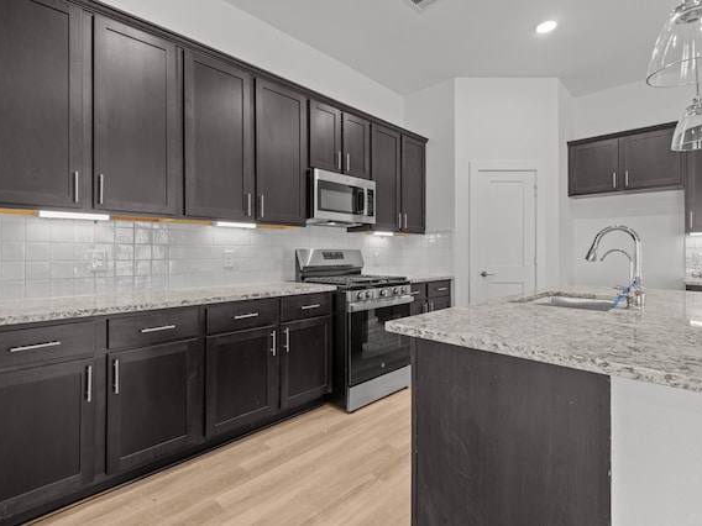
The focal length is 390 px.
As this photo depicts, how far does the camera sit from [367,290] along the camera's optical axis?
298cm

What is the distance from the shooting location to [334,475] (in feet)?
6.61

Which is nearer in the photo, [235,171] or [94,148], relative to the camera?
[94,148]

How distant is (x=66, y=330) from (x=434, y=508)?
1.65 metres

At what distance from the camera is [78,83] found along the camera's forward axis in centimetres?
195

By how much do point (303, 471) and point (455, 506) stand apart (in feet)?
3.71

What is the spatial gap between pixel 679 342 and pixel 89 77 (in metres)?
2.66

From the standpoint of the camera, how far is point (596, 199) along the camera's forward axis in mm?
4521

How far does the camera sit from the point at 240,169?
262cm

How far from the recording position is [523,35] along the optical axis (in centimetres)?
335

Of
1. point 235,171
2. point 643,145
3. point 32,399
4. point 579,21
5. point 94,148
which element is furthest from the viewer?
point 643,145

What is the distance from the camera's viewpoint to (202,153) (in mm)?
2425

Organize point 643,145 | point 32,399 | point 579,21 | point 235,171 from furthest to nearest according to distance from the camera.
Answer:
1. point 643,145
2. point 579,21
3. point 235,171
4. point 32,399

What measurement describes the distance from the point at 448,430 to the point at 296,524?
95 centimetres

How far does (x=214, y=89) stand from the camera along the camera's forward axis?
2483 millimetres

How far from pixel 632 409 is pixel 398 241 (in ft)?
11.8

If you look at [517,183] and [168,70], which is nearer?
[168,70]

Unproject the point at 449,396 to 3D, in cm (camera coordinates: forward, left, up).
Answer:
(116, -30, -40)

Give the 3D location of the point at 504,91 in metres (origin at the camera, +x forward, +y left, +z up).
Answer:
(4.15, -1.65, 1.83)

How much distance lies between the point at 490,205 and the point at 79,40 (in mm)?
3630

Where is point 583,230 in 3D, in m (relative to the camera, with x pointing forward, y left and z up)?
(4.59, -2.76, 0.39)

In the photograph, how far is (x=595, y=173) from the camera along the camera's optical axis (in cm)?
429

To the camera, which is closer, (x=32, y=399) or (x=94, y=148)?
(x=32, y=399)
